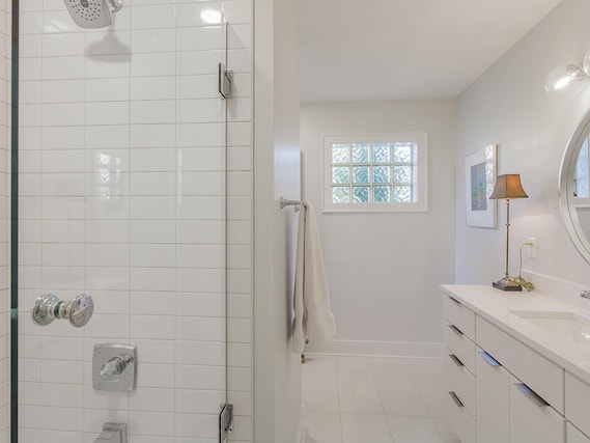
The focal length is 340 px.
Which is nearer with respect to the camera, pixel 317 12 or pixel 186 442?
pixel 186 442

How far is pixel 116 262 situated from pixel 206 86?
0.62 m

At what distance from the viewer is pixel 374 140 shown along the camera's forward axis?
3.27 m

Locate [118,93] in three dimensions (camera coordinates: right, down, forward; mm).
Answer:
(-539, -390, 1024)

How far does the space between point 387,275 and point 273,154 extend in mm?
2420

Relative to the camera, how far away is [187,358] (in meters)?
1.09

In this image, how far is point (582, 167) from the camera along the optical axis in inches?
67.1

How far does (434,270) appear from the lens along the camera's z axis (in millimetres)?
3218

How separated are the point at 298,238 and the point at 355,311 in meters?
1.90

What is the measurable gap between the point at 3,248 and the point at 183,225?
2.16 ft

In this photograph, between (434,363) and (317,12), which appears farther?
(434,363)

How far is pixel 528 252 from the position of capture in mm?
2128

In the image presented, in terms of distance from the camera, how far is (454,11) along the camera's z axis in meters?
1.93

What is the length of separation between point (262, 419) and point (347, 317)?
223cm

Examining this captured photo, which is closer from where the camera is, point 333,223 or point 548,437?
point 548,437

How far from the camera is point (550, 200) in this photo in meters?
1.93

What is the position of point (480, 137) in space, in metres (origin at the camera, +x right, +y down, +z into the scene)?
(1.44, -0.65, 2.71)

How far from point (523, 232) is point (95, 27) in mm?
2428

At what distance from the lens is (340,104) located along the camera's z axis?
10.8ft

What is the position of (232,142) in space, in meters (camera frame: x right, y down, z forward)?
(-0.21, -0.26, 1.13)

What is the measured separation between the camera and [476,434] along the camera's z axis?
1.66 meters

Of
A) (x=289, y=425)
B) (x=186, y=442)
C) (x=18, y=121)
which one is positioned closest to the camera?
(x=18, y=121)

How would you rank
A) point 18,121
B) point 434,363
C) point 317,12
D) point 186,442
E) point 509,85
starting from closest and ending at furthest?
point 18,121
point 186,442
point 317,12
point 509,85
point 434,363
